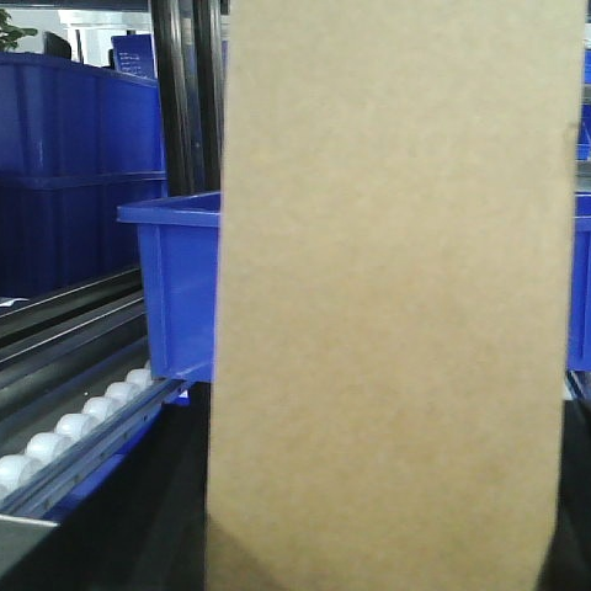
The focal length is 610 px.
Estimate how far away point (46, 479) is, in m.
0.47
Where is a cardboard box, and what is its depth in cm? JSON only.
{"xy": [399, 272], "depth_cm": 7.8}
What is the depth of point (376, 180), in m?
0.08
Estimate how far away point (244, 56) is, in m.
0.08
